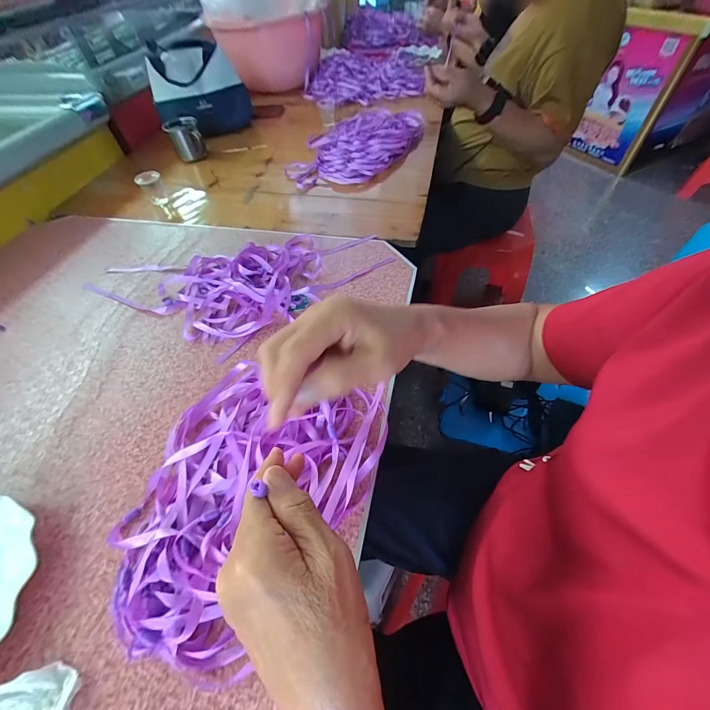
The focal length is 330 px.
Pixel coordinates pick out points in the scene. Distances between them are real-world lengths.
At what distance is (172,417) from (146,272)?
0.320m

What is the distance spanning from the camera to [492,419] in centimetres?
74.0

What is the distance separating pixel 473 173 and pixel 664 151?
1508 mm

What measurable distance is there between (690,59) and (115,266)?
2.098 meters

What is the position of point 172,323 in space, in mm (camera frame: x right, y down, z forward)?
(-287, -50, 511)

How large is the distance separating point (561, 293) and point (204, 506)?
5.128 feet

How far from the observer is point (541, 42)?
600mm

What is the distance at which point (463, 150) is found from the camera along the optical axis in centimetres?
82.5

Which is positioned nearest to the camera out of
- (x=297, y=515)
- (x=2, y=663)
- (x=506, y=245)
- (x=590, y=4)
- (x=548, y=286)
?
(x=297, y=515)

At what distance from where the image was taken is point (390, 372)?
22.2 centimetres

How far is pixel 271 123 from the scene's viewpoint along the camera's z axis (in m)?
1.010

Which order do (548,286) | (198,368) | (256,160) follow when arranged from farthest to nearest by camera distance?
1. (548,286)
2. (256,160)
3. (198,368)

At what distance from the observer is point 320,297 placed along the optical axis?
52.2cm

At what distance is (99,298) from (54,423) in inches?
9.23

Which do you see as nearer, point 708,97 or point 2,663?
point 2,663

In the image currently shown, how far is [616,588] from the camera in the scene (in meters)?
0.187

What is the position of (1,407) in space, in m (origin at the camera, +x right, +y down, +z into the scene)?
(-0.474, 0.070, 0.437)

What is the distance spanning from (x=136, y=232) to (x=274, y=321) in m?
0.423

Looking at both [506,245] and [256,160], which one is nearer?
[256,160]

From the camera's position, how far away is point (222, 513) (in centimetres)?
32.6

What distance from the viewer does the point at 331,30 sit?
1217 mm

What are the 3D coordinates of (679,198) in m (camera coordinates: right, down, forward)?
(1.488, -0.718, 1.492)

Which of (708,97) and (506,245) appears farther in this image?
(708,97)
